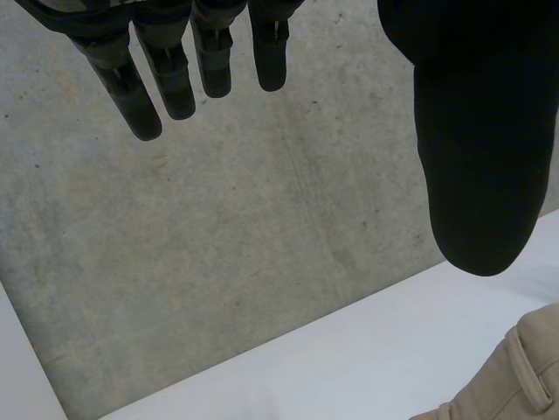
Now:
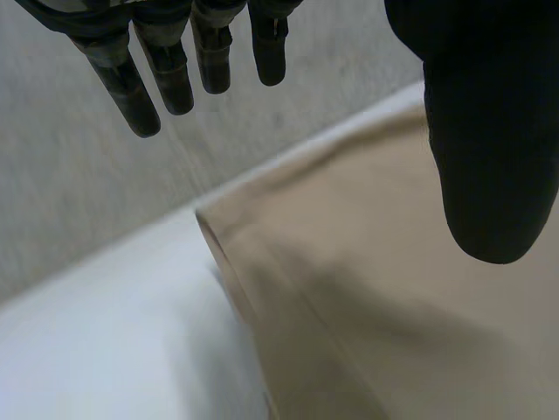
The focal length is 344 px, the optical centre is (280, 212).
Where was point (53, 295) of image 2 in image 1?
[222, 383]
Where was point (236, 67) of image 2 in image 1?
[386, 195]
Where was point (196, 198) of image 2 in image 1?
[337, 307]
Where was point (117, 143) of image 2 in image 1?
[282, 256]
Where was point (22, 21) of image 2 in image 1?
[234, 166]
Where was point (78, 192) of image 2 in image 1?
[247, 295]
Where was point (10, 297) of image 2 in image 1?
[187, 373]
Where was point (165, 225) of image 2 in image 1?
[312, 332]
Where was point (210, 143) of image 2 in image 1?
[356, 260]
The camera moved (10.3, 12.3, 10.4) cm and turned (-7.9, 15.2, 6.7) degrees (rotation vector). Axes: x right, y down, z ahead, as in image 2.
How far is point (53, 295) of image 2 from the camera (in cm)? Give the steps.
Same point in image 1: (222, 383)
Lens distortion: small
With the camera's turn undone = (222, 383) rotated by (7.9, -15.2, -6.7) degrees = (147, 348)
Parallax in x = 147 − 53 = 94 px
Pixels from centre = 147 − 280 = -133 px
Depth = (focal length × move right − pixels from centre × move ahead) ÷ parallax = (344 × 10.3 − (-133) × 10.4) ÷ 94 = (3543.2 − (-1383.2)) ÷ 94 = 4926.4 ÷ 94 = 52.4 cm
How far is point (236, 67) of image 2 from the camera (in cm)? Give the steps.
Same point in image 1: (386, 195)
Lens distortion: small
With the camera's turn undone = (386, 195) rotated by (7.9, -15.2, -6.7) degrees = (287, 142)
Parallax in y = 142 − 67 = 75 px
Pixels from centre = 142 − 212 = -70 px
Depth = (focal length × move down − pixels from centre × move ahead) ÷ parallax = (344 × 12.3 − (-70) × 10.4) ÷ 75 = (4231.2 − (-728)) ÷ 75 = 4959.2 ÷ 75 = 66.1 cm
